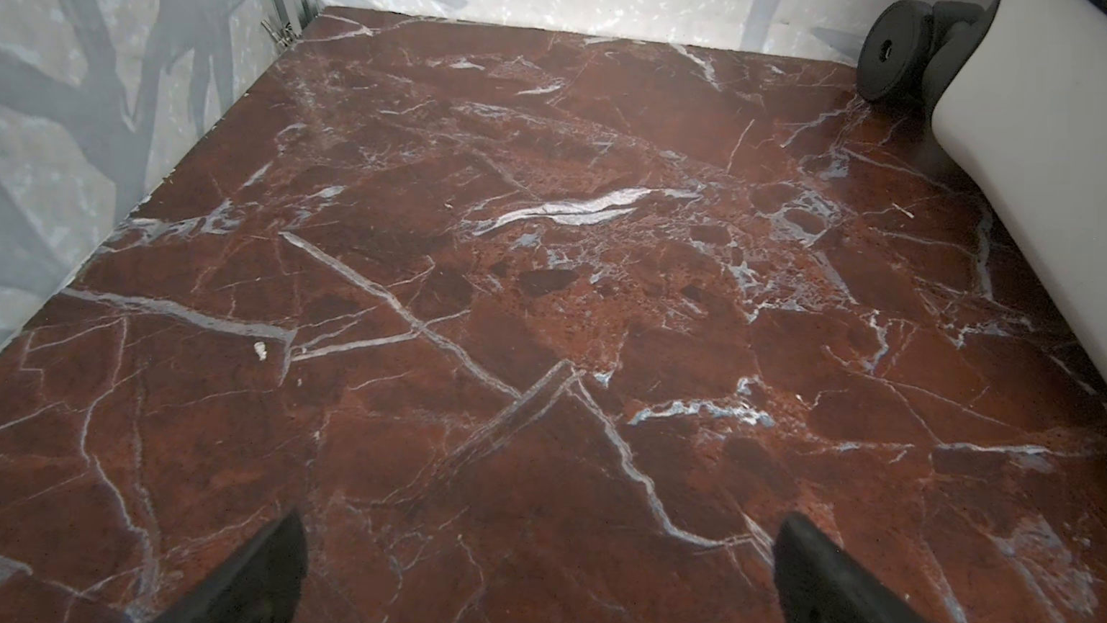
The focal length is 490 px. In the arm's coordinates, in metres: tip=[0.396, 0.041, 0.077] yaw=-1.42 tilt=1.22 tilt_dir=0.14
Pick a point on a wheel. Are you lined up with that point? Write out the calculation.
Wheel: pixel (897, 47)
Going straight down, the gripper lands at: (526, 621)
Gap right in the image: about 0.232 m
Gap up in the image: about 0.275 m
Image right, in the arm's axes = (cos(yaw), sin(yaw)) = (cos(-1.42), sin(-1.42)) = (0.150, -0.989)
Image up, in the arm's axes = (-sin(yaw), cos(yaw)) = (0.989, 0.150)
Move = gap right * image right + gap up * image up = 0.232 * (0.150, -0.989) + 0.275 * (0.989, 0.150) = (0.307, -0.188) m
New position = tip + move = (0.396, 0.041) + (0.307, -0.188) = (0.703, -0.147) m
Distance to move = sqrt(0.307^2 + (-0.188)^2) = 0.360 m
Lined up (within 0.02 m)? 0.360 >= 0.02, so no
